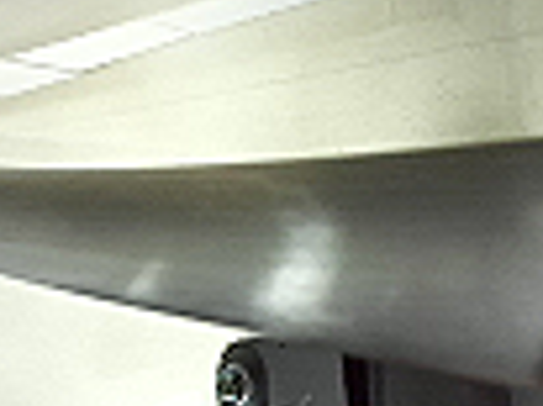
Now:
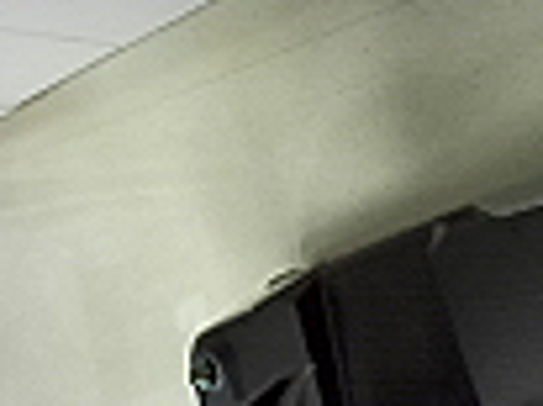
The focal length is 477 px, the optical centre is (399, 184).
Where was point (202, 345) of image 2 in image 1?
[233, 359]
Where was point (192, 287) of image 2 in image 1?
hidden
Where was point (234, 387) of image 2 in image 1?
[261, 405]
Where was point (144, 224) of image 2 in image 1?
hidden
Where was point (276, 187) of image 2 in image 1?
hidden
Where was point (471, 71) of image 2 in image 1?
out of view
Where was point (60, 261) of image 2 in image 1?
hidden
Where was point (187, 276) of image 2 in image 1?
hidden
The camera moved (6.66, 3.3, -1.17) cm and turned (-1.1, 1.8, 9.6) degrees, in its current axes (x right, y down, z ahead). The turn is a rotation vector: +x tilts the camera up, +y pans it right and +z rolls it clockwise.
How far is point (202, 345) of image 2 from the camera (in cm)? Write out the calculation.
In image 1: (233, 359)
Lens distortion: small
Corrected for the turn = (233, 359) rotated by (1.1, -1.8, -9.6) degrees = (248, 377)
Shift in x = 248 − 202 = 46 px
Pixels from centre = 248 − 399 = -151 px
Depth = (focal length × move right − pixels from centre × move ahead) ÷ shift = (477 × 6.66 − (-151) × (-1.17)) ÷ 46 = (3176.82 − 176.67) ÷ 46 = 3000.15 ÷ 46 = 65.2 cm
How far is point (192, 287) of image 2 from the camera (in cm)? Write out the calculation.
In image 1: hidden, so can't triangulate
Estimated depth ≈ 108.6 cm
